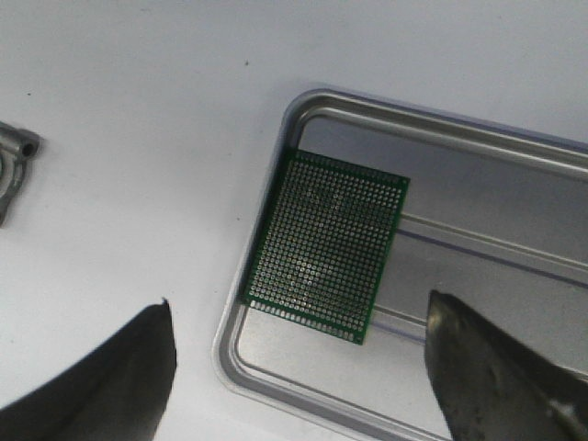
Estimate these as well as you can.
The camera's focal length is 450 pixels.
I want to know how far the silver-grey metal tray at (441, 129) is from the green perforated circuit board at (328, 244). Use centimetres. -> 8 cm.
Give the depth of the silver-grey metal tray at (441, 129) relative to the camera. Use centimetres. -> 21 cm.
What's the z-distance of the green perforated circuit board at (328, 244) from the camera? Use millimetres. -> 217 mm.
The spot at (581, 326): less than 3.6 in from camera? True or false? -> False.
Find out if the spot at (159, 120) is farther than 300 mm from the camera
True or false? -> False.
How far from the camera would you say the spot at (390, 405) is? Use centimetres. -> 21 cm.
